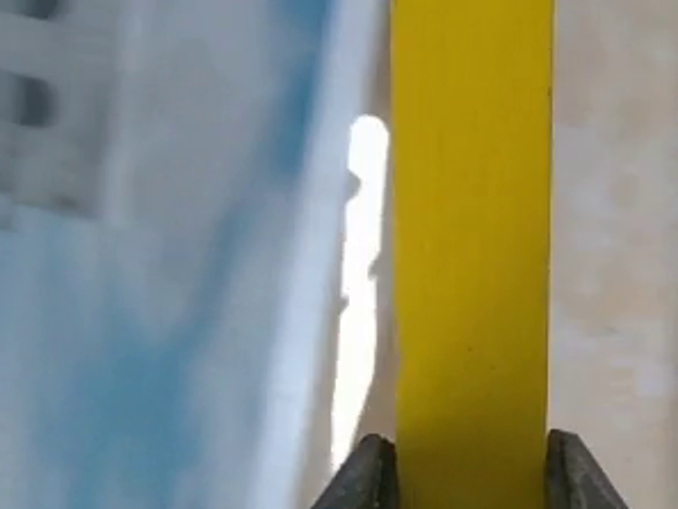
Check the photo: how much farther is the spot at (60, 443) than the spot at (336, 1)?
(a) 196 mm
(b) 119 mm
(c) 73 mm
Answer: (c) 73 mm
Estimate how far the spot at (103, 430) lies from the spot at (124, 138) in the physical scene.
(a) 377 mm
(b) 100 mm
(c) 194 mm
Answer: (b) 100 mm
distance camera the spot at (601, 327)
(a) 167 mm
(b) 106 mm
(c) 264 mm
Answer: (c) 264 mm
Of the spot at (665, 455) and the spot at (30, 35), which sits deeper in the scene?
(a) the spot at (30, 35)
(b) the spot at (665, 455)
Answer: (a) the spot at (30, 35)
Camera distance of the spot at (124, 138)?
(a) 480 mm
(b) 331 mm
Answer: (b) 331 mm
